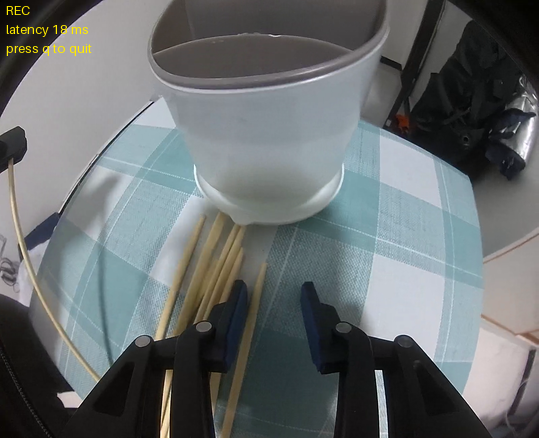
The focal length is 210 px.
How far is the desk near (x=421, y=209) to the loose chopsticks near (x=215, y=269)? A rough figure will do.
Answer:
6in
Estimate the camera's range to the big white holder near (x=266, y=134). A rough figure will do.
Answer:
3in
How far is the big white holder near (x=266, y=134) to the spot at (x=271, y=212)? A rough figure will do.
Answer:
2in
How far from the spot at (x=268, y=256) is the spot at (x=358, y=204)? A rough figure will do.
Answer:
3in
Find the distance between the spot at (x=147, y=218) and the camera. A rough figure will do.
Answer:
5in
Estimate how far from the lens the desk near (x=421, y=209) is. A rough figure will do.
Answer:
6in
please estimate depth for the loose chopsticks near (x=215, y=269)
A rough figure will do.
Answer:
5in
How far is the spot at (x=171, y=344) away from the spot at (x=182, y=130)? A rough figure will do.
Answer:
4in
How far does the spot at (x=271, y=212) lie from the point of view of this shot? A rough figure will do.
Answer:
5in
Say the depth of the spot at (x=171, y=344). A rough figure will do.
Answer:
3in
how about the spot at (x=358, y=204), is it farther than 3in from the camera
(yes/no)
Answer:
Yes
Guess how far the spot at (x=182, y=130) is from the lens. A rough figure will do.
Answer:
3in
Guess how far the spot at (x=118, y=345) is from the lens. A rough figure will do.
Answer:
4in
